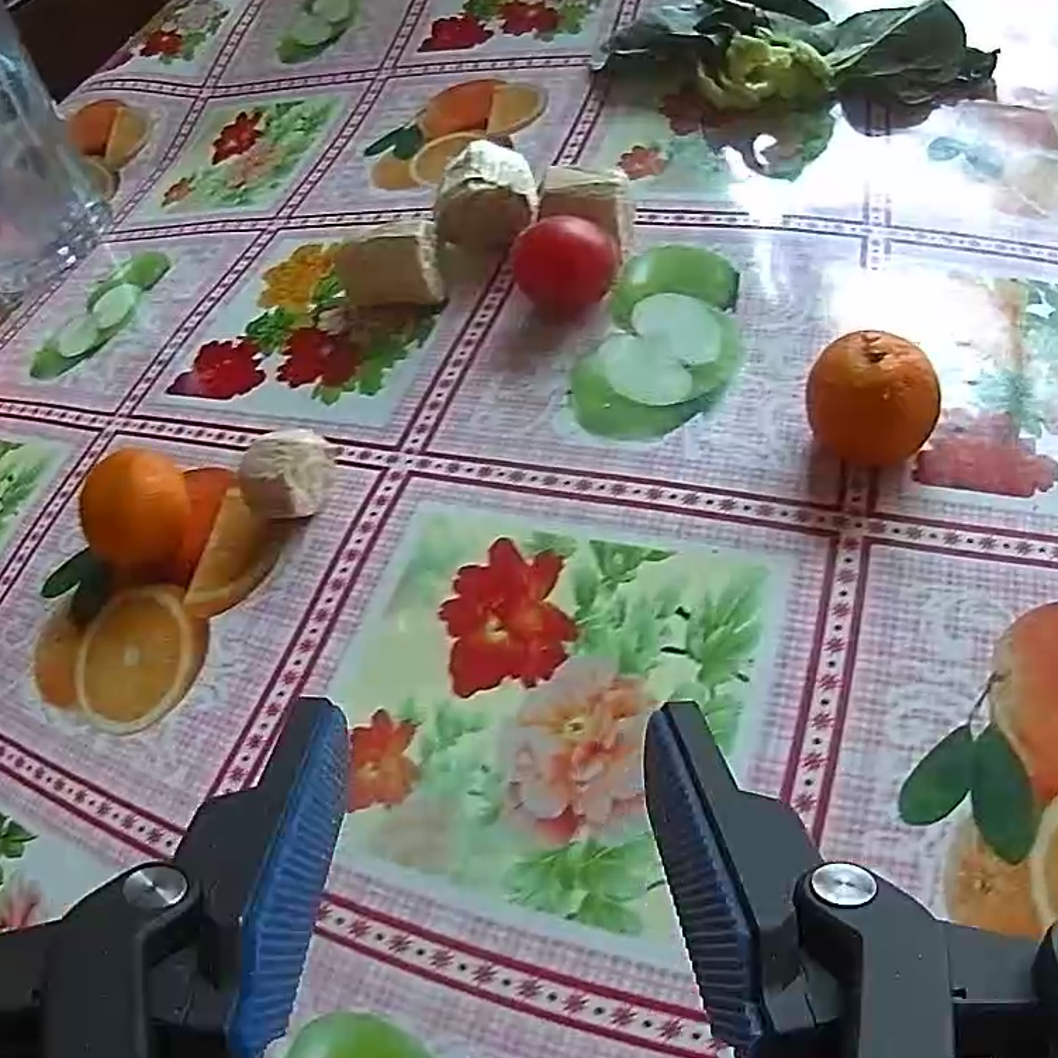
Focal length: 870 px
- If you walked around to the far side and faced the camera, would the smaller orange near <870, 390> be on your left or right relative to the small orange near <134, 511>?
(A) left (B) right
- A
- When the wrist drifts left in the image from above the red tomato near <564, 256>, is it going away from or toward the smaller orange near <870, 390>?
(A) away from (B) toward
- A
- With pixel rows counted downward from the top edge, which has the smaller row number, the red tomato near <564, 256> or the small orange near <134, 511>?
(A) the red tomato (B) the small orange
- A
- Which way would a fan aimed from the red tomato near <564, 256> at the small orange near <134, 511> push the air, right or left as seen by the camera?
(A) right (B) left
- B
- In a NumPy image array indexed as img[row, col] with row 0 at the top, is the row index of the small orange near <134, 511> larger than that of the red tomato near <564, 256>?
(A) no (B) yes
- B
